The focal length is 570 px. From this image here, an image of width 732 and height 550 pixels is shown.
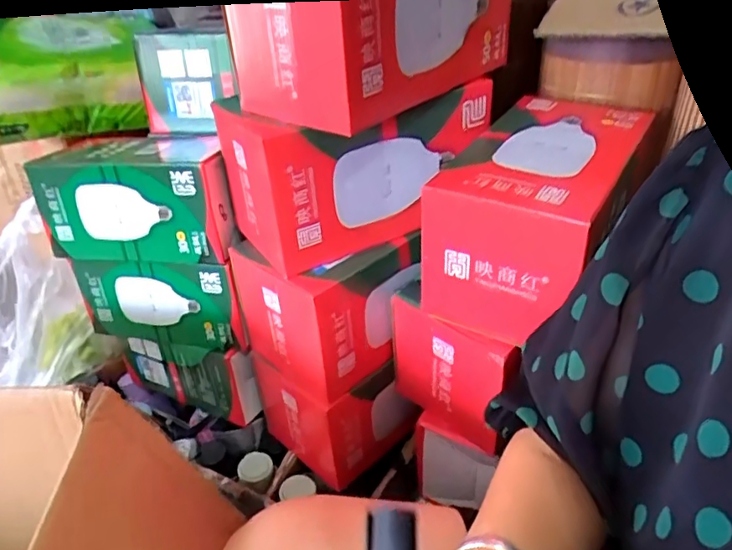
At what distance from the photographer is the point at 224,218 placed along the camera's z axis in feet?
1.871

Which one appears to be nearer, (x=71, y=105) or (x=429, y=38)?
(x=429, y=38)

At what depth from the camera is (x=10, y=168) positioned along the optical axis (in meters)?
0.780

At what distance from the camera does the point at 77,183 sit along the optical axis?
1.805ft

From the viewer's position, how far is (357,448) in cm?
60.3

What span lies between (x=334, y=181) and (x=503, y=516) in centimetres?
28.4

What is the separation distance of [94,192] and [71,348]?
0.309 metres

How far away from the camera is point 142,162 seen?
1.781 ft

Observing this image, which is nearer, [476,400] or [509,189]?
[509,189]

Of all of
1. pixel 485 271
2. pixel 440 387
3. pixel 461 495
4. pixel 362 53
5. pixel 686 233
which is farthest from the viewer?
pixel 461 495

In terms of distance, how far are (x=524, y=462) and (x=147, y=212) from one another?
16.37 inches

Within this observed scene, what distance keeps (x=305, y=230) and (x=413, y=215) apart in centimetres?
11.5

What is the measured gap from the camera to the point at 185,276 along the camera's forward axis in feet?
1.928

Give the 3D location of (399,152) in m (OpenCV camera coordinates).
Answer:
(0.029, -0.108, 0.503)

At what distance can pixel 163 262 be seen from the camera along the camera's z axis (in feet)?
1.925

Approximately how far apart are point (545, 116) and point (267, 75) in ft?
0.918

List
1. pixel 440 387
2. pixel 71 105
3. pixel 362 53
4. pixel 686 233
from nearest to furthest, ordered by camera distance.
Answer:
1. pixel 686 233
2. pixel 362 53
3. pixel 440 387
4. pixel 71 105

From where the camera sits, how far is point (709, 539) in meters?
0.240

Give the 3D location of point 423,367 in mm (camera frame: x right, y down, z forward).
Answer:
(56, 90, 558)

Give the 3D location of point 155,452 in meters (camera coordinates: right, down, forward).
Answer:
(-0.165, 0.139, 0.448)

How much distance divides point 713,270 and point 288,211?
1.005 ft

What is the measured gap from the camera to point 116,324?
25.25 inches

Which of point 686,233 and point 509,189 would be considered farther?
point 509,189
